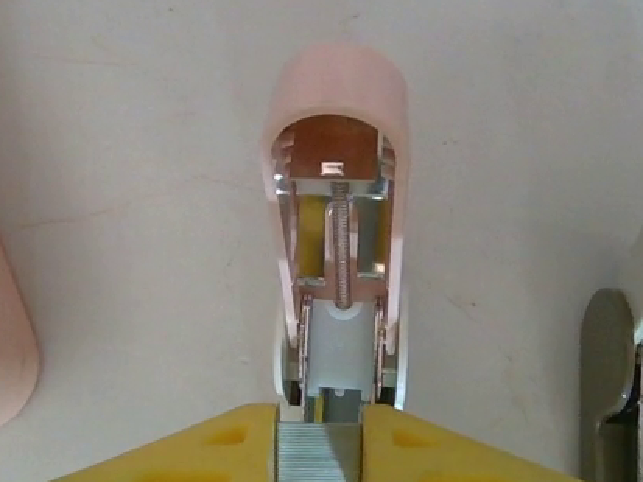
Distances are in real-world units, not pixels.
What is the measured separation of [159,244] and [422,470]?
0.10 m

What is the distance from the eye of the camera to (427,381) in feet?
0.47

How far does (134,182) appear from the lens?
15.9 cm

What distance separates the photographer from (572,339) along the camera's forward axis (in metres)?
0.14

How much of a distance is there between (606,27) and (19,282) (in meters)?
0.16

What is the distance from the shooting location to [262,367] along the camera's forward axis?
148 mm

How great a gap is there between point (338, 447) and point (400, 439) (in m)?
0.03

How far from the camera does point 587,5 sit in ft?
0.51

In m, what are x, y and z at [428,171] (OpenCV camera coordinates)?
(0.027, -0.017, 0.152)

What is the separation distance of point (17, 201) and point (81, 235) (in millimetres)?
21

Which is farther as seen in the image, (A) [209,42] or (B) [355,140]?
(A) [209,42]

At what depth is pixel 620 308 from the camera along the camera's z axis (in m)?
0.12

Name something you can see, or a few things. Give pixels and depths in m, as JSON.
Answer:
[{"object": "open pink stapler", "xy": [340, 181], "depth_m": 0.091}]

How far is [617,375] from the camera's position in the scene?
121 millimetres

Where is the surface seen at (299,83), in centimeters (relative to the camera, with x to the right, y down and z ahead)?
(-0.3, -2.2, 8.6)

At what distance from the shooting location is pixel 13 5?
0.17 meters

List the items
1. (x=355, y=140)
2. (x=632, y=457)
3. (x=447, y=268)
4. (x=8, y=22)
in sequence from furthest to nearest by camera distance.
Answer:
(x=8, y=22) → (x=447, y=268) → (x=632, y=457) → (x=355, y=140)

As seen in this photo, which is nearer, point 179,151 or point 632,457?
point 632,457
